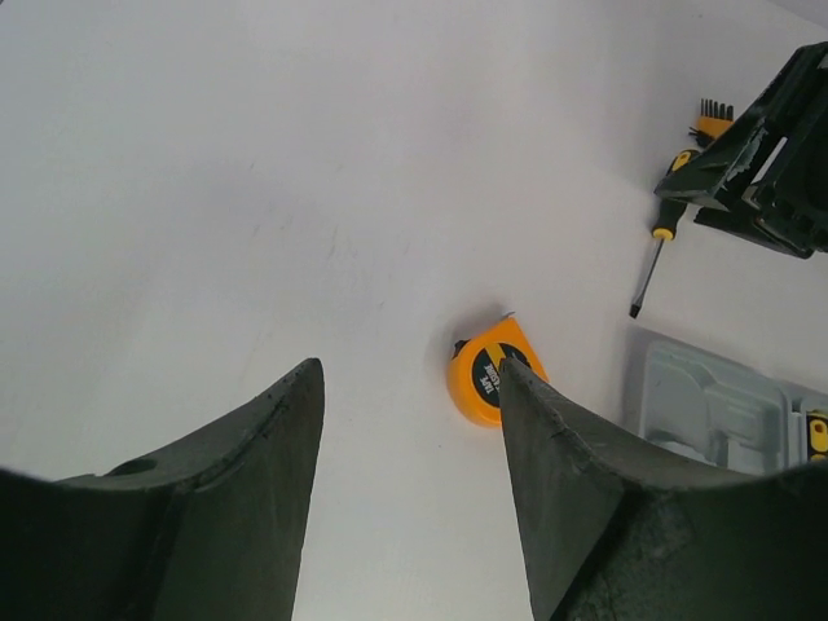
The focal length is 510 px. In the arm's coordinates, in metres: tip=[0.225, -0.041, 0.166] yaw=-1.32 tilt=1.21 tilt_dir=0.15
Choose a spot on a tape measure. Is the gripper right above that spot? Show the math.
Tape measure: pixel (479, 356)
Spot straight below the gripper: (346, 425)
Gap right in the picture: about 0.076 m
Gap up in the picture: about 0.040 m
Picture right, in the arm's axes = (cos(yaw), sin(yaw)) = (cos(-1.32), sin(-1.32)) = (0.248, -0.969)
Picture up, in the arm's axes = (-sin(yaw), cos(yaw)) = (0.969, 0.248)
Move = gap right * picture right + gap up * picture up = 0.076 * (0.248, -0.969) + 0.040 * (0.969, 0.248) = (0.058, -0.064) m
Goal = tip + move = (0.225, -0.041) + (0.058, -0.064) = (0.283, -0.105) m
Length of the move = sqrt(0.058^2 + (-0.064)^2) = 0.086 m
Lined up (within 0.02 m)? 0.086 >= 0.02, so no
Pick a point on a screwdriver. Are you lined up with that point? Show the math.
Screwdriver: pixel (670, 210)
Spot straight below the gripper: (346, 425)
Gap right in the picture: about 0.244 m
Gap up in the picture: about 0.167 m
Picture right, in the arm's axes = (cos(yaw), sin(yaw)) = (cos(-1.32), sin(-1.32)) = (0.248, -0.969)
Picture up, in the arm's axes = (-sin(yaw), cos(yaw)) = (0.969, 0.248)
Move = gap right * picture right + gap up * picture up = 0.244 * (0.248, -0.969) + 0.167 * (0.969, 0.248) = (0.222, -0.195) m
Goal = tip + move = (0.225, -0.041) + (0.222, -0.195) = (0.447, -0.236) m
Length of the move = sqrt(0.222^2 + (-0.195)^2) = 0.295 m
Lined up (within 0.02 m)? 0.295 >= 0.02, so no
